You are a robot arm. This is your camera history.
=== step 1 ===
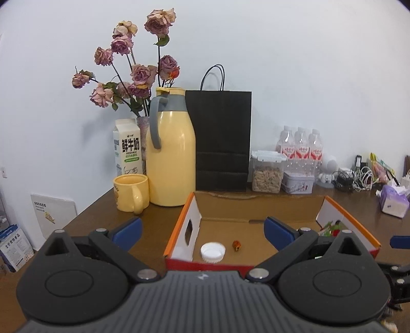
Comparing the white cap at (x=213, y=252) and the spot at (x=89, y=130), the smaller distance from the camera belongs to the white cap at (x=213, y=252).
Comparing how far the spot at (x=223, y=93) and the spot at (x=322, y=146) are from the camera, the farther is the spot at (x=322, y=146).
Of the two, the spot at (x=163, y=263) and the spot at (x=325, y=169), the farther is the spot at (x=325, y=169).
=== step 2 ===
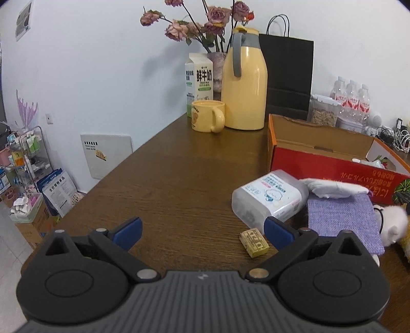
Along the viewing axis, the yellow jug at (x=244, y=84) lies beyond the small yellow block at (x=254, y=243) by 29.7cm.
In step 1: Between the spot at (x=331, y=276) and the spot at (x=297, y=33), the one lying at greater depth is the spot at (x=297, y=33).
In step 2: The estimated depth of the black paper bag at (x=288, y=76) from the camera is 56.3cm.
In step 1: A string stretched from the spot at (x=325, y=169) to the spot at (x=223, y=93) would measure 50.7cm.
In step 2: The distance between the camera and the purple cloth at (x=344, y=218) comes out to 16.8cm.
